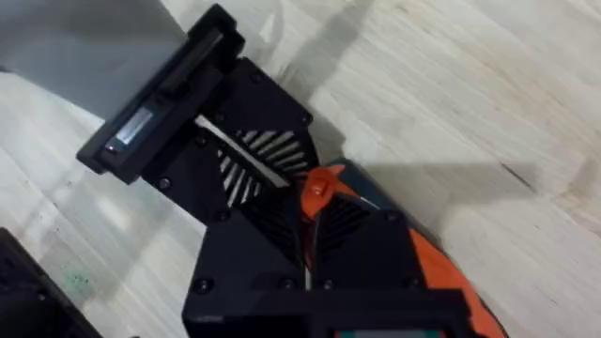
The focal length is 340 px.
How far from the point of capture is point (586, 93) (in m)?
0.279

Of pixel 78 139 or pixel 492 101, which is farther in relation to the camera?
pixel 78 139

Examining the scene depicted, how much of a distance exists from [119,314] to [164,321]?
5.0 centimetres

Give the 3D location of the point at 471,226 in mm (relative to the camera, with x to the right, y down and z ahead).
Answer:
(141, 53, 290)

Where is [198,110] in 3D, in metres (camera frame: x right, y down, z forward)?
(-0.052, -0.027, 0.169)

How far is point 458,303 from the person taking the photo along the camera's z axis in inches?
4.10

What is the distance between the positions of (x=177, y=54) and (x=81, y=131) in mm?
276

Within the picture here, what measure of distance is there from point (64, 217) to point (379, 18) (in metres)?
0.377

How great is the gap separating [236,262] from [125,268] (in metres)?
0.268

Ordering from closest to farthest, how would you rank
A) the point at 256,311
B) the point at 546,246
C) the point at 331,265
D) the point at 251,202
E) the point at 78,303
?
the point at 256,311 → the point at 331,265 → the point at 251,202 → the point at 546,246 → the point at 78,303

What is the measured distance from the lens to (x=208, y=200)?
18.3 cm

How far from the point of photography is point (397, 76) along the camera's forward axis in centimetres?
30.7

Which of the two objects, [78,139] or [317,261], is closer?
[317,261]

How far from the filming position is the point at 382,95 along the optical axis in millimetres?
309

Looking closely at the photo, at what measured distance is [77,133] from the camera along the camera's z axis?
36.5cm

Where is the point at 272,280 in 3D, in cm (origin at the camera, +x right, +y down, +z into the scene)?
(-1.2, 4.4, 13.0)

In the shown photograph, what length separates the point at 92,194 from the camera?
0.358 m

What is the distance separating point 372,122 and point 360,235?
0.178 meters

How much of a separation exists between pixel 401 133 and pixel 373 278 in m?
0.196

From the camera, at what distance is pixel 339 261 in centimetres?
13.8

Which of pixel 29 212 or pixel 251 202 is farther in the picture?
pixel 29 212

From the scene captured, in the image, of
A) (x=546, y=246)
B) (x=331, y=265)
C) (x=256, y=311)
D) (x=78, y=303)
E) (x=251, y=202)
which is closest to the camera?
(x=256, y=311)

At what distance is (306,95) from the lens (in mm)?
322
